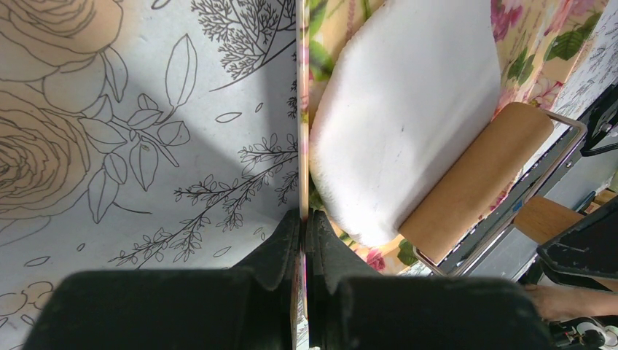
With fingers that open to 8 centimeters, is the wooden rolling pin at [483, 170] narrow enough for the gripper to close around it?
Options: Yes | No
Yes
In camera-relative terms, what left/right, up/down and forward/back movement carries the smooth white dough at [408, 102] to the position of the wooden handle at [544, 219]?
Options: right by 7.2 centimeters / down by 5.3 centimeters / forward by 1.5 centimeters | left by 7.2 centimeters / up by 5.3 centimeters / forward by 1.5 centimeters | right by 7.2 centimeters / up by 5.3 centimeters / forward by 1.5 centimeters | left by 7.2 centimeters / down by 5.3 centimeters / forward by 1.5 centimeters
right by 7.2 centimeters / down by 5.3 centimeters / forward by 1.5 centimeters
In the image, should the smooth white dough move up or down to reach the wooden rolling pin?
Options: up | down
down
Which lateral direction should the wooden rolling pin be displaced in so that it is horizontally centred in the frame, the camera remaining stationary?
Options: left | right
left
